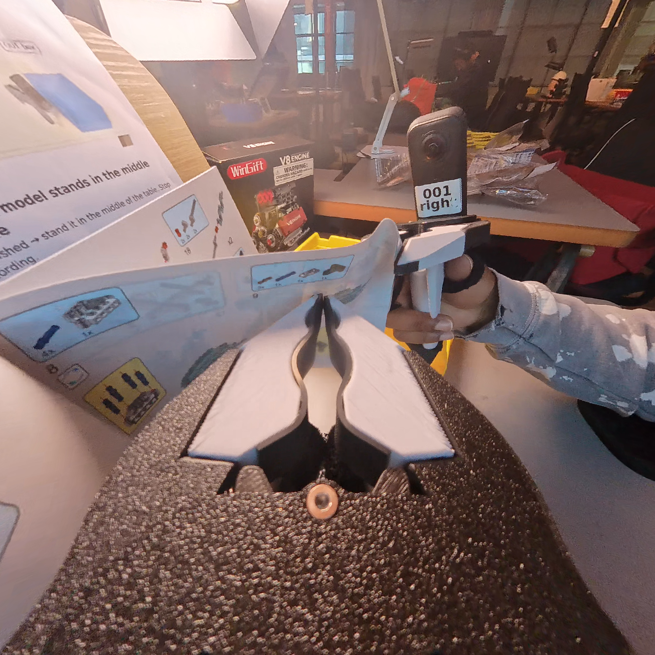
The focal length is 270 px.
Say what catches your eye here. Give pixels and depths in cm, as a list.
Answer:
- grey desk [531, 443]: 34.3 cm
- paint-flecked grey sleeve [567, 340]: 28.8 cm
- dark product box [273, 198]: 48.4 cm
- instruction booklet [148, 311]: 11.5 cm

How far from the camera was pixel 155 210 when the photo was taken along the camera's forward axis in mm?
161

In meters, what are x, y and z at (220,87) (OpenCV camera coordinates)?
(-0.157, -0.351, 0.403)

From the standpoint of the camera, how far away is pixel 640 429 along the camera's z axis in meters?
0.33

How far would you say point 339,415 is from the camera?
7.4 centimetres

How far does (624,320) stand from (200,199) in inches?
16.72

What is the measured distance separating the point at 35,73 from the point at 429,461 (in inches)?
9.05

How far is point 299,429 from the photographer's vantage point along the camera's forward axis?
70 millimetres

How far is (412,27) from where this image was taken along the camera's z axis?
13.630ft

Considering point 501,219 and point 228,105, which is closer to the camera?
point 228,105

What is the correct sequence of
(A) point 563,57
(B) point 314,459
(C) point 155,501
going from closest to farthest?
(C) point 155,501
(B) point 314,459
(A) point 563,57

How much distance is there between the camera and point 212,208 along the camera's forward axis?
211 millimetres

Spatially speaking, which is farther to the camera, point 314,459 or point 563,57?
point 563,57

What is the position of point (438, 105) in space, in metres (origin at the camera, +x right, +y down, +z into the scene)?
(1.353, -2.704, 3.349)

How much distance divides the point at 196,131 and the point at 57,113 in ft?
1.17

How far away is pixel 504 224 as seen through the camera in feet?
1.71

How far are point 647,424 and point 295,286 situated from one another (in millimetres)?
462

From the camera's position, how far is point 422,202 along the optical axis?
0.870 ft
